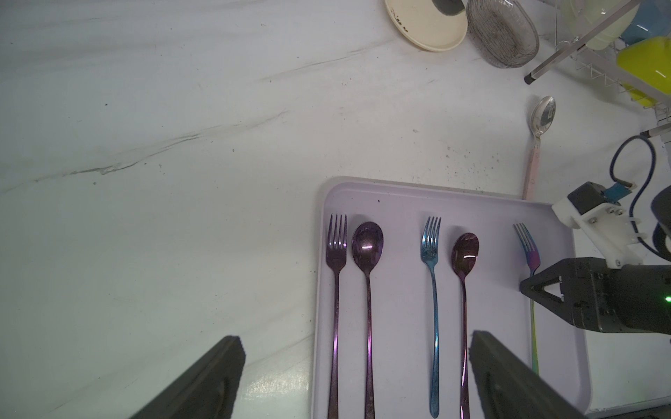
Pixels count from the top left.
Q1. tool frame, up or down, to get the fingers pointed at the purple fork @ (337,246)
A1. down

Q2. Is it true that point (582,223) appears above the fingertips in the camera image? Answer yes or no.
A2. yes

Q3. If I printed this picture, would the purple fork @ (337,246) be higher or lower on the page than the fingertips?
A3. higher

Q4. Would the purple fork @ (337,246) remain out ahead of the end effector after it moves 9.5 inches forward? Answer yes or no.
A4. no

